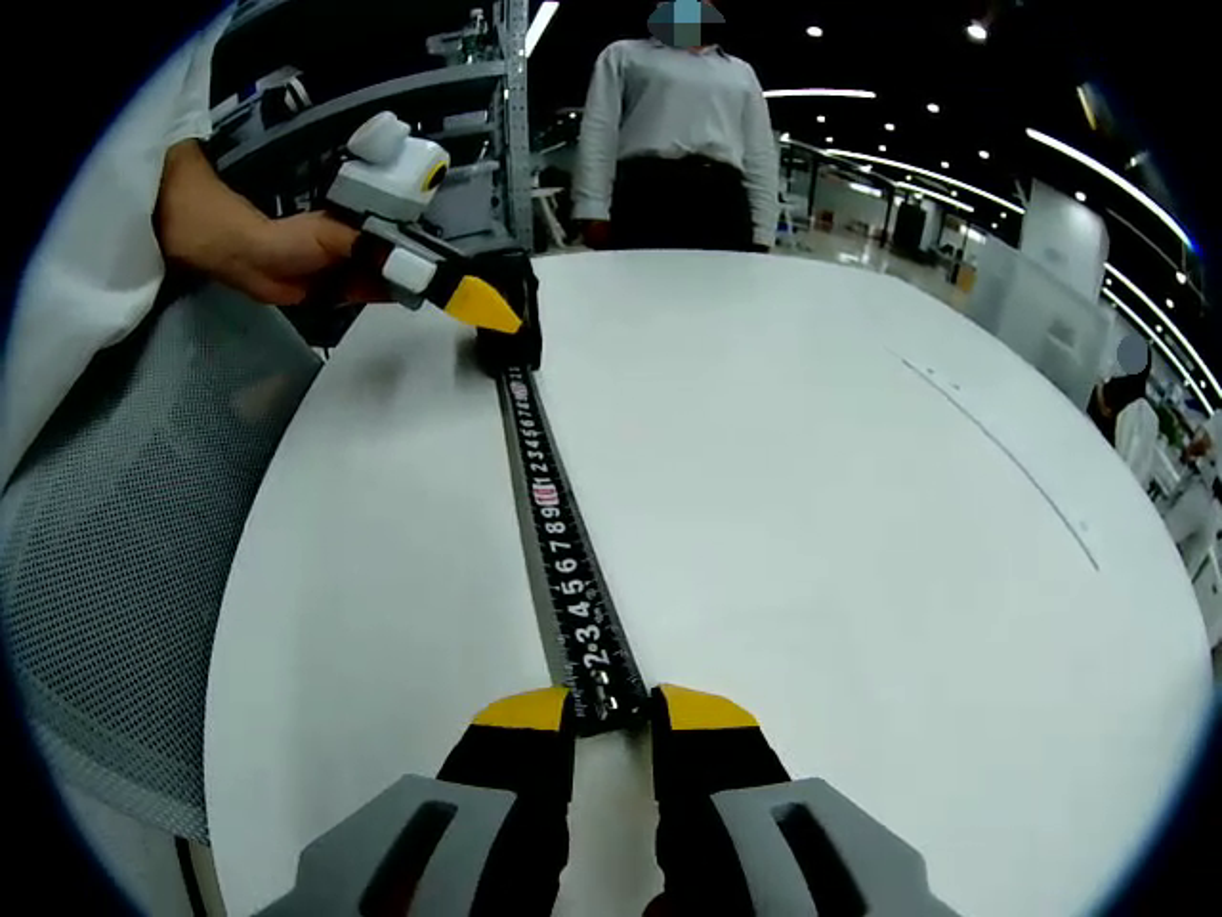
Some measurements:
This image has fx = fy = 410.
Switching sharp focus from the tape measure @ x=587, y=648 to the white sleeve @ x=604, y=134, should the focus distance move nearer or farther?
farther

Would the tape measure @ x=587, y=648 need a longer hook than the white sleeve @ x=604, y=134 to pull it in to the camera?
no

